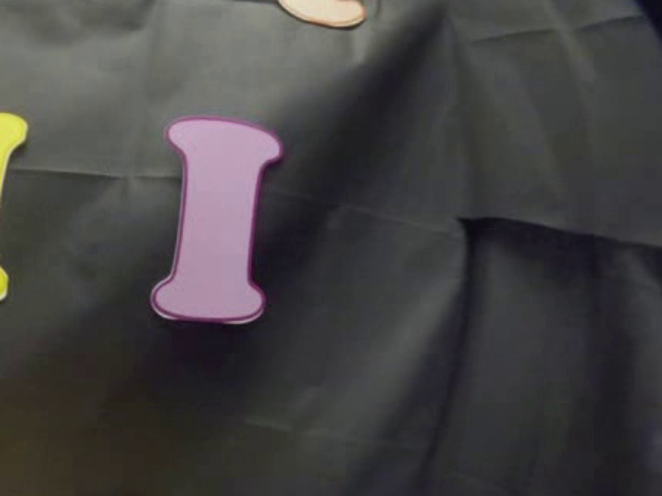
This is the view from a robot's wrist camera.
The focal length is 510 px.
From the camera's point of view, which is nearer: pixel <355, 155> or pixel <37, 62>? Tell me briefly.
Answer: Pixel <37, 62> is in front.
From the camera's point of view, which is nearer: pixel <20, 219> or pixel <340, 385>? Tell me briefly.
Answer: Pixel <20, 219> is in front.
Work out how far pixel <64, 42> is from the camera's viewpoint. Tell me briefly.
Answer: Somewhere near 65.9 cm.
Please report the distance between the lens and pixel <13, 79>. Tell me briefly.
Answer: 62.4 cm.
